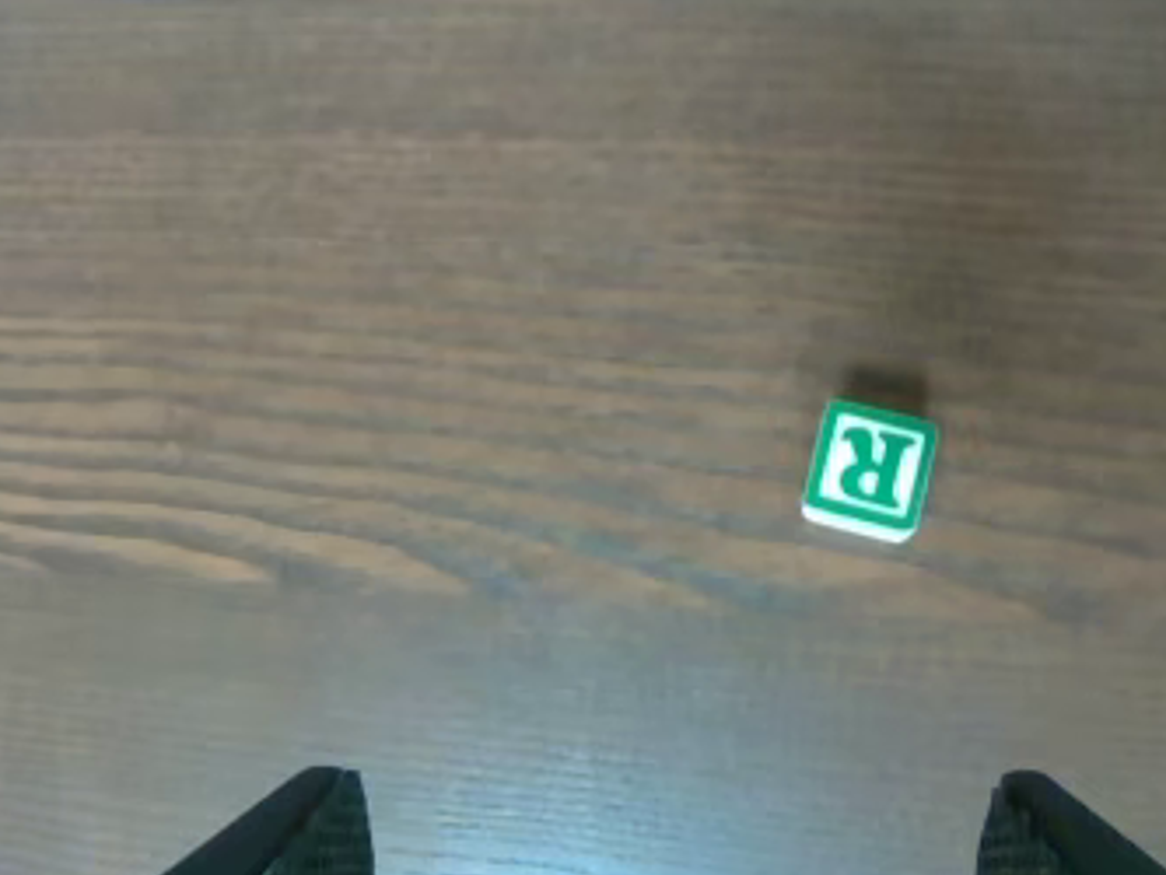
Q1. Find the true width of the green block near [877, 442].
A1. 2.9 cm

